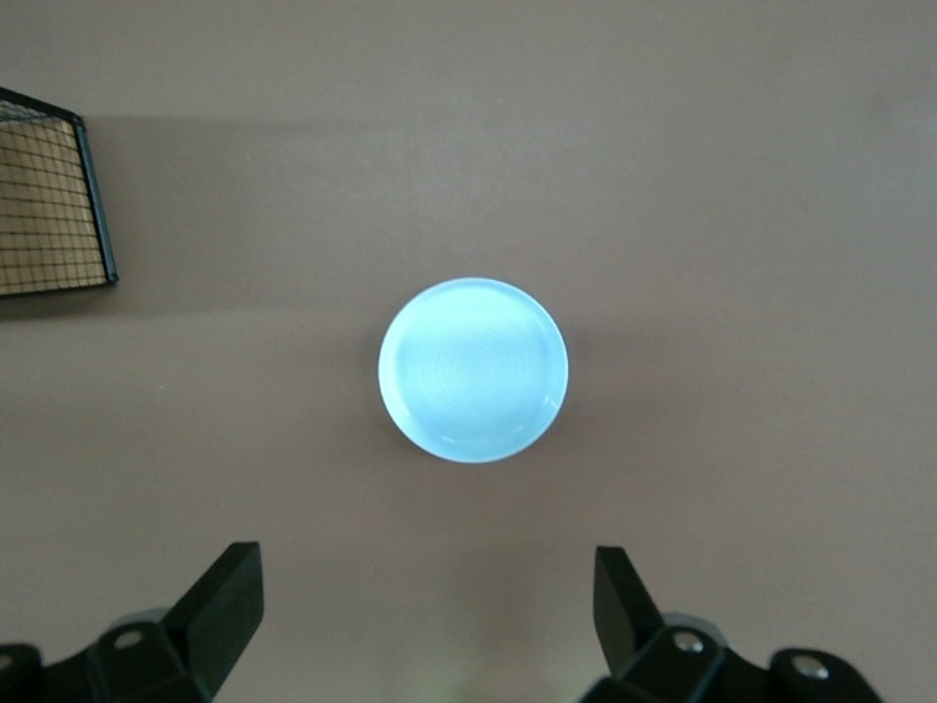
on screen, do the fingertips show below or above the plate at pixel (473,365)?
below
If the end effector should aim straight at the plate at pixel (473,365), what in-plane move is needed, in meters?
right: 0.016 m and up: 0.001 m
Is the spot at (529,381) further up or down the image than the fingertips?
up
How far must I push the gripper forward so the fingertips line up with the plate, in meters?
0.407 m
